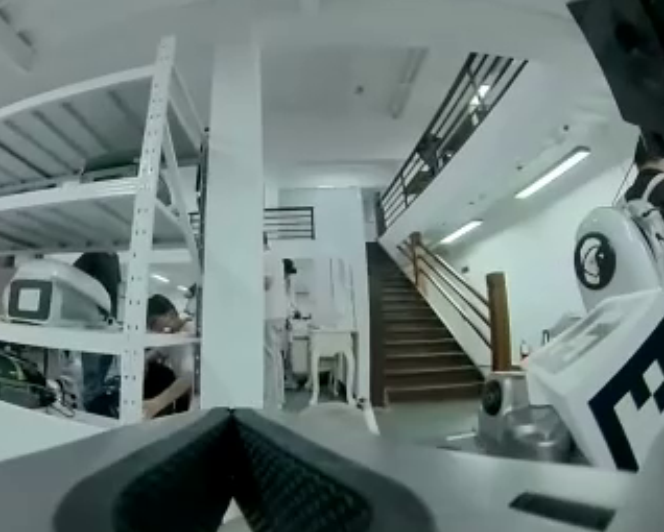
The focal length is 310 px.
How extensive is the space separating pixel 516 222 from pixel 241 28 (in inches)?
164.53

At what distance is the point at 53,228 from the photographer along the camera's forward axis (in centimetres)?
93.2

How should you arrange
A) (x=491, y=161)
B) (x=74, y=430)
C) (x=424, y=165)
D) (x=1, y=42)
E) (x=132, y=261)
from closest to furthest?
1. (x=74, y=430)
2. (x=132, y=261)
3. (x=1, y=42)
4. (x=491, y=161)
5. (x=424, y=165)

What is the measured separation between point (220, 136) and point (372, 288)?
2.326 metres

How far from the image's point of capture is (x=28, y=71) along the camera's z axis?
4.032 feet

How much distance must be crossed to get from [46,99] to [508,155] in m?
4.248

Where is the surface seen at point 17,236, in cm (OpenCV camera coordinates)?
(-140.4, -13.6, 95.9)

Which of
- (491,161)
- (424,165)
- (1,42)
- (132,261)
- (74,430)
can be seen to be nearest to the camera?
(74,430)

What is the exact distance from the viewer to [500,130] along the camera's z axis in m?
3.188

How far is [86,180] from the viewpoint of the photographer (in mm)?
866

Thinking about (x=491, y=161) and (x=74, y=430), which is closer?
(x=74, y=430)

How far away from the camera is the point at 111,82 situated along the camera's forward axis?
754mm

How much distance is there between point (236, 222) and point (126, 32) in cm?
156.2

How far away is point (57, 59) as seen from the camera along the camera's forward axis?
1.308 metres

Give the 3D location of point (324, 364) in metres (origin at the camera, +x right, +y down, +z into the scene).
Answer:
(-0.052, 1.113, 3.570)

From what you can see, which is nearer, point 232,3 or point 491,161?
point 232,3

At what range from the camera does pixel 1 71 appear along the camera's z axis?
3.841ft

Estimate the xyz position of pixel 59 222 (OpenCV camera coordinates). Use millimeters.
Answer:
(-1007, -171, 881)

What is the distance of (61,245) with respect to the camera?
1.160 metres

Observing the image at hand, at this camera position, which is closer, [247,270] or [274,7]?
[247,270]

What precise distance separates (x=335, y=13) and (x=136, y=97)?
1228mm

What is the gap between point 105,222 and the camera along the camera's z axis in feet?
3.103

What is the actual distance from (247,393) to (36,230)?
1.118 meters
